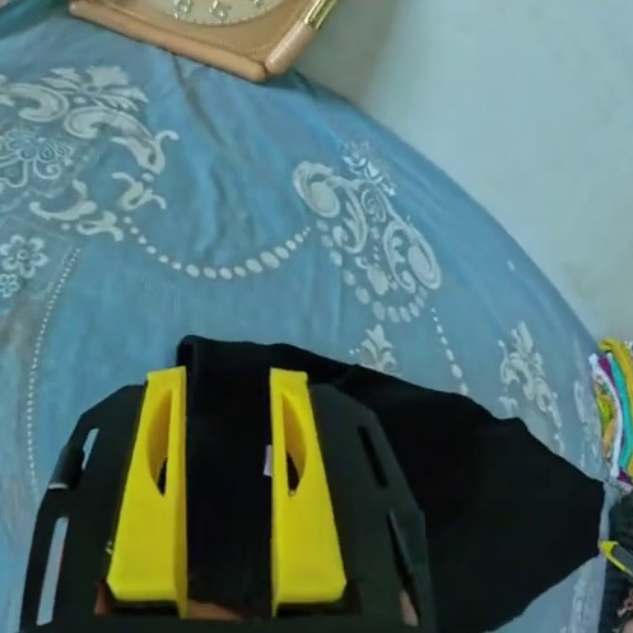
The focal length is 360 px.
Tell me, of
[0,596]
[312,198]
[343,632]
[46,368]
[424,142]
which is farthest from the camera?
[424,142]

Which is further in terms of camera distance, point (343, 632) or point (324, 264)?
point (324, 264)

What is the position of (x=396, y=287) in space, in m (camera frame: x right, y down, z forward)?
(0.085, -0.032, 0.383)

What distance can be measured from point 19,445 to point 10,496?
2.8cm

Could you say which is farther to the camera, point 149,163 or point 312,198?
point 312,198

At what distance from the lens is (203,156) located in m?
0.313

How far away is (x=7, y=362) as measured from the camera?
14.7cm

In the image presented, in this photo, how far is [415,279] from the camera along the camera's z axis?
412 millimetres

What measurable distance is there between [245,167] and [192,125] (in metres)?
0.072

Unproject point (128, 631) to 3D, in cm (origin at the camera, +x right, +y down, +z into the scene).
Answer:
(-2.7, 4.8, 3.6)

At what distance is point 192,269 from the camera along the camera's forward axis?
0.815 feet

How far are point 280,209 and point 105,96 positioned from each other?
0.214m

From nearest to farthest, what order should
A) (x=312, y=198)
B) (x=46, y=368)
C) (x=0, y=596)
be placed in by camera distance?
(x=0, y=596), (x=46, y=368), (x=312, y=198)

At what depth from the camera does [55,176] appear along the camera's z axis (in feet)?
0.717

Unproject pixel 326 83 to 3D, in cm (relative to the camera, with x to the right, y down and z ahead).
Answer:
(3.7, -39.1, 55.3)

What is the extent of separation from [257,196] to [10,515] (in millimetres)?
312

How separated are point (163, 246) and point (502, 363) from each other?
1.434ft

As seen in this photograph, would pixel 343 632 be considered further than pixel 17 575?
No

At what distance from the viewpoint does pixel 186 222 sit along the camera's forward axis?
0.871 ft

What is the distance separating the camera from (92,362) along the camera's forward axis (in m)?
0.178

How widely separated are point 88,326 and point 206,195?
157 mm

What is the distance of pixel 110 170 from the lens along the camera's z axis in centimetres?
24.9

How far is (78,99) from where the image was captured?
268 millimetres
